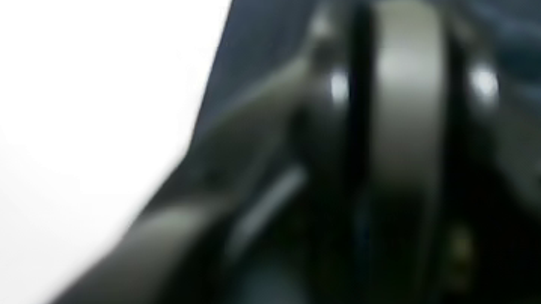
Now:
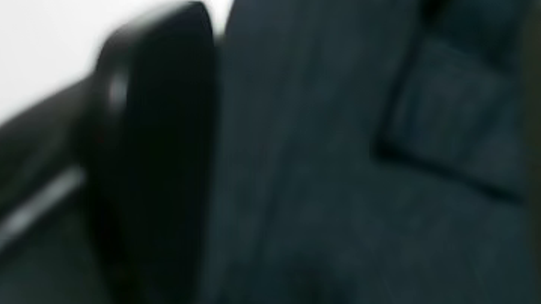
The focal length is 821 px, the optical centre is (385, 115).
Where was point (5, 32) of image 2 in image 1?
[21, 113]
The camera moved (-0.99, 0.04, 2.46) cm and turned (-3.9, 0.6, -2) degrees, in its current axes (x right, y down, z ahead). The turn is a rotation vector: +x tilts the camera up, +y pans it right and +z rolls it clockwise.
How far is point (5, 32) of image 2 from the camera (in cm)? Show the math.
In image 1: (21, 113)
Lens distortion: small
With the camera's turn undone = (21, 113) rotated by (3.9, -0.6, 2) degrees = (11, 44)
Parallax in y = 44 - 32 = 12 px
Pixels from centre = 44 - 115 = -71 px
Depth = (focal length × move down - pixels from centre × move ahead) / parallax = (821 × 0.04 - (-71) × 2.46) / 12 = (32.84 - (-174.66)) / 12 = 207.5 / 12 = 17.3 cm
